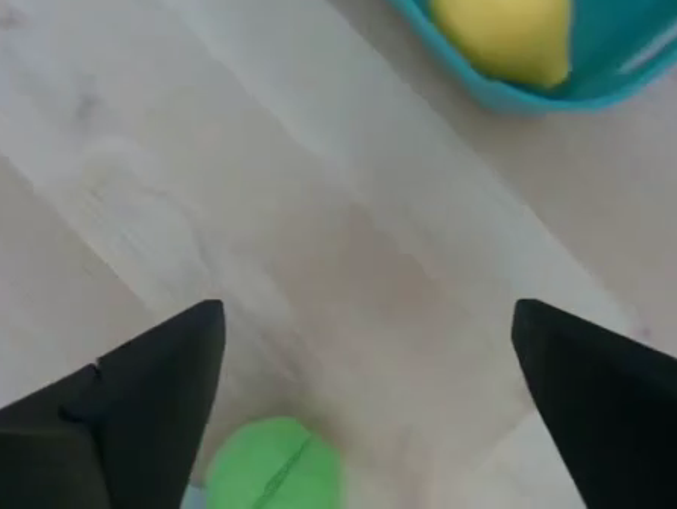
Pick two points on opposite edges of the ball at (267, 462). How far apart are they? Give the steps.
Actual size ≈ 4.9 cm
Edge pixels: (213, 462), (339, 462)
Size in pixels = 339 - 213 = 126 px
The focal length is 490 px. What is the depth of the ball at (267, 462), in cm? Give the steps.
Distance from the camera = focal length · actual size / size in pixels = 490 · 4.9 / 126 = 19.1 cm
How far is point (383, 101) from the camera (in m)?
0.191
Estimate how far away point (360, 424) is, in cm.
20.0
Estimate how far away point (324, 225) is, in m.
0.196
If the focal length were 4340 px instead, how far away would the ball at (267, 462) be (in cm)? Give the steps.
Distance from the camera = focal length · actual size / size in pixels = 4340 · 4.9 / 126 = 168.8 cm
